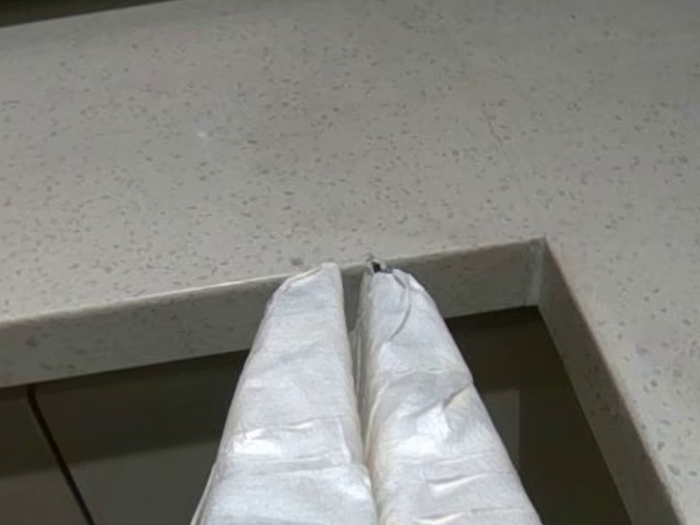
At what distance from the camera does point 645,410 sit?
287 mm

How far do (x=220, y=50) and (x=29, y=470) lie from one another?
22.9 cm

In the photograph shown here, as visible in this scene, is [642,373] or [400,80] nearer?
[642,373]

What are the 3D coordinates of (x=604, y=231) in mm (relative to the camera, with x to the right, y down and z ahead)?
(93, -11, 345)

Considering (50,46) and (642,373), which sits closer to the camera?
(642,373)

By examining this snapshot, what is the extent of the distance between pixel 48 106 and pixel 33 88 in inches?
0.74

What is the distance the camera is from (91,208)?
0.375m

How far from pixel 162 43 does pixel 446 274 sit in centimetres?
21.5

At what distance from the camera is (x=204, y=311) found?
0.335m

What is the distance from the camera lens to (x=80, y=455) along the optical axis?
0.382 meters

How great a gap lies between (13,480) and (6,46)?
0.235m

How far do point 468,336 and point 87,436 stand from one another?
0.554 ft

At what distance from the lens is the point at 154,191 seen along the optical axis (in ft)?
1.243

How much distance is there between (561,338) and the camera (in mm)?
337

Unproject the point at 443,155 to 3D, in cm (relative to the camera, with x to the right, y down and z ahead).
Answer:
(3.7, -4.4, 38.2)

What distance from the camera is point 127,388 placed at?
0.356 meters

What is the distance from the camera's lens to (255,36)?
18.23 inches

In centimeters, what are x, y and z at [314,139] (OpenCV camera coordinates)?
(-1.7, -5.4, 39.6)

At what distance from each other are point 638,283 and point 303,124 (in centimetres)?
16.3

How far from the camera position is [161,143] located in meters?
0.403
